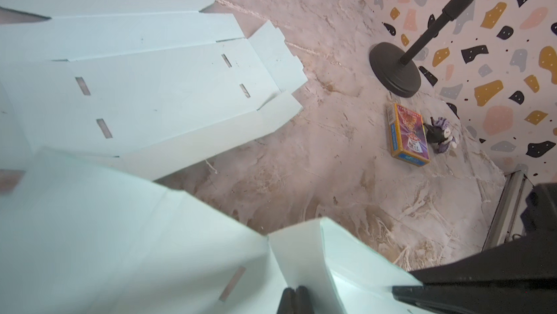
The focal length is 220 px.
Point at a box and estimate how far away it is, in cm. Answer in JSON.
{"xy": [409, 150], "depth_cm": 33.4}
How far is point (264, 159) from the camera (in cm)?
25.1
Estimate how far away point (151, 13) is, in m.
0.255
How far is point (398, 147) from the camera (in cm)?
33.1
